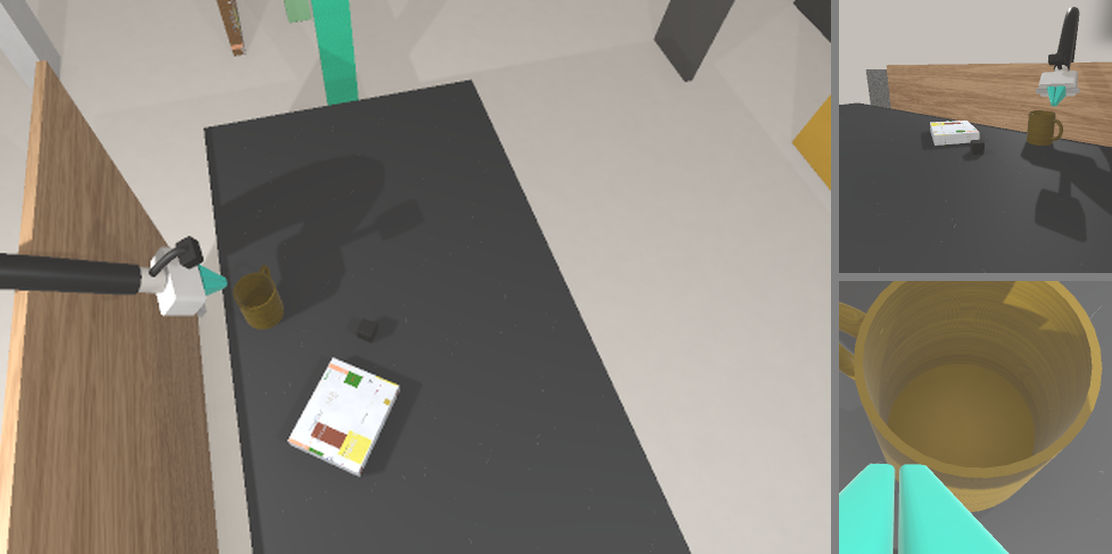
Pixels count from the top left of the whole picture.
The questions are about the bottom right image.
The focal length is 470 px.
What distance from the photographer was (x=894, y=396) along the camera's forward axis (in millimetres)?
232

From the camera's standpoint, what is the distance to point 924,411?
0.235 meters

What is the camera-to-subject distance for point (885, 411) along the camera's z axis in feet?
0.715

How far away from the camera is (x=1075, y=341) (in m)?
0.167

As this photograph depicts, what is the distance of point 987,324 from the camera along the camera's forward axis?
0.204 m

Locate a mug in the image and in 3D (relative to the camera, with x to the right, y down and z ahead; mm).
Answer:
[968, 370], at (-4, -24, 244)

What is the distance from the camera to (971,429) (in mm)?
234

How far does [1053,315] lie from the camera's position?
17.2 centimetres
